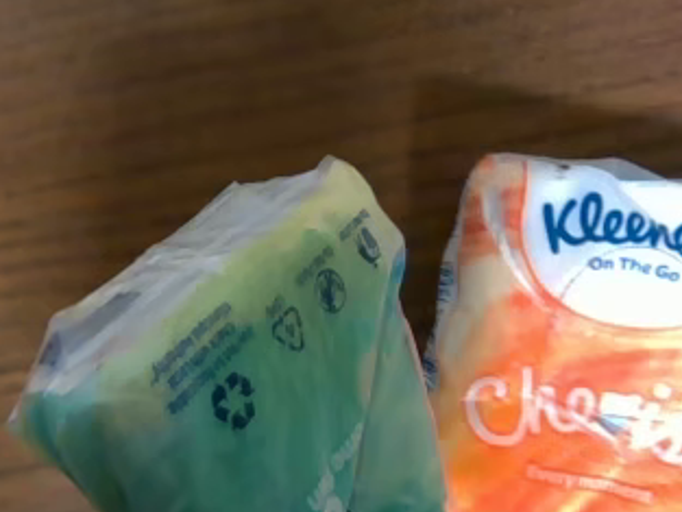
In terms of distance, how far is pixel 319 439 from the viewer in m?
0.075

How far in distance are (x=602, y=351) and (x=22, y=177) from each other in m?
0.118

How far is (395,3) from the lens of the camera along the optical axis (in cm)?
15.1

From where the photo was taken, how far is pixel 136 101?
148mm

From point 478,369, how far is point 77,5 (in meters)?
0.112

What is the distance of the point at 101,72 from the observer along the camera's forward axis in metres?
0.148

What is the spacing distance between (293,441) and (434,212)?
8.5 centimetres

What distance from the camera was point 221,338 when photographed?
0.070m

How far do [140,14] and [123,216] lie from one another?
0.143ft

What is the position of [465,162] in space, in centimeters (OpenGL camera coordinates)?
(2.4, 1.9, -14.9)

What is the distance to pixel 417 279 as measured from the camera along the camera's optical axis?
0.148 meters

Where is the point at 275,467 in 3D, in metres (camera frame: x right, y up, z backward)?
(-0.007, -0.021, -0.070)

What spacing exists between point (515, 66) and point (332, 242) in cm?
8.5

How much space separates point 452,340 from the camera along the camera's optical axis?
0.121m

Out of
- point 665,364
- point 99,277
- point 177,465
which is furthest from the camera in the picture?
point 99,277

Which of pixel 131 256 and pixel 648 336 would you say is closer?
pixel 648 336

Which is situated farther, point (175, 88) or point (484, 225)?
point (175, 88)

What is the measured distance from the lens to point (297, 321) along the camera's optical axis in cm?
7.6

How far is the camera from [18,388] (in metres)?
0.144

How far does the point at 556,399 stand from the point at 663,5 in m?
0.084

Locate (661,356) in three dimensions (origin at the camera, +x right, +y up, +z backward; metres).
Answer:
(0.049, -0.016, -0.117)

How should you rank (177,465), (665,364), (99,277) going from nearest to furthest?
(177,465) → (665,364) → (99,277)

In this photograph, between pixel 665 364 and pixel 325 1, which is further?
pixel 325 1
